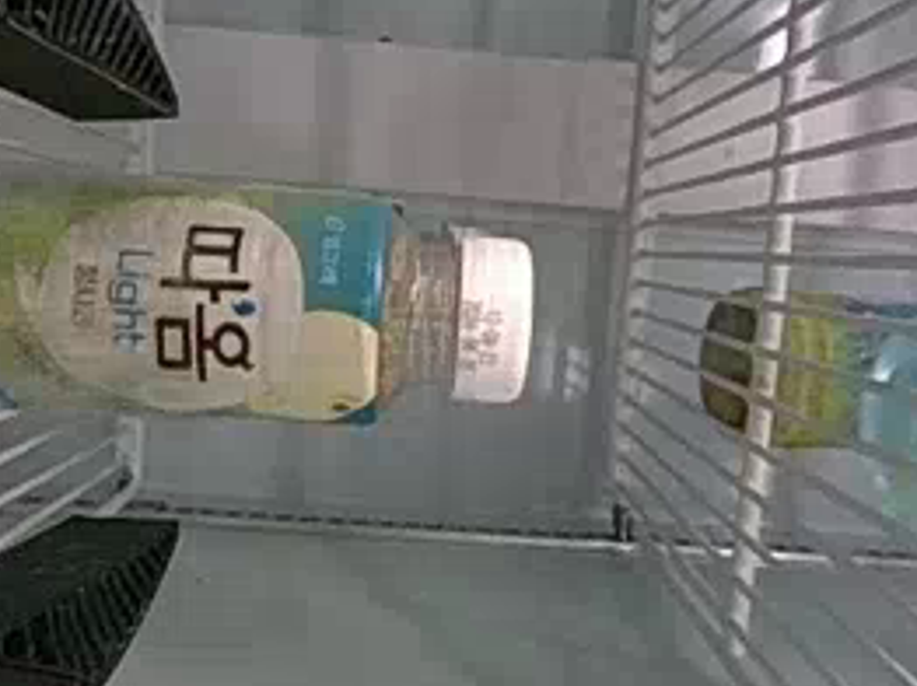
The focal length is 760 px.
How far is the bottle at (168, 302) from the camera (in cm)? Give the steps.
True span ≈ 5.2 cm
Endpoints: (163, 410), (175, 179)
Apparent span = √((175 - 163)² + (410 - 179)²) = 231 px
Distance from the camera = focal length · true span / apparent span = 760 · 5.2 / 231 = 17.1 cm
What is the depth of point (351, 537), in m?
0.41
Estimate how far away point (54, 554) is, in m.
0.15
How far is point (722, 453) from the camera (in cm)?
46.4
